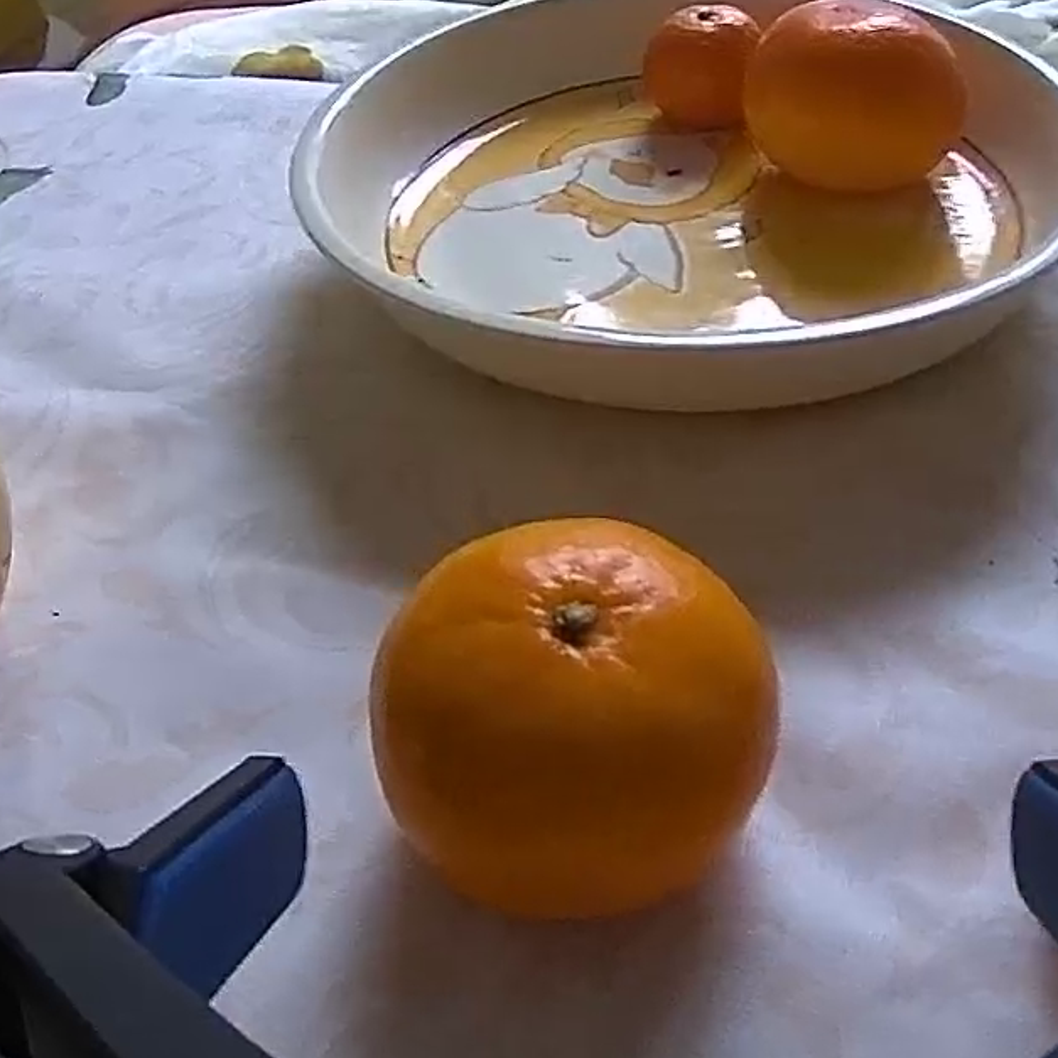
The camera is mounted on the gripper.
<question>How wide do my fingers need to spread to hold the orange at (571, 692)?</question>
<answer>55 mm</answer>
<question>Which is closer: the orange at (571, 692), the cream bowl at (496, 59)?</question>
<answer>The orange</answer>
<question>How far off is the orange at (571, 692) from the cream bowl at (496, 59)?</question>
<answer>248 mm</answer>
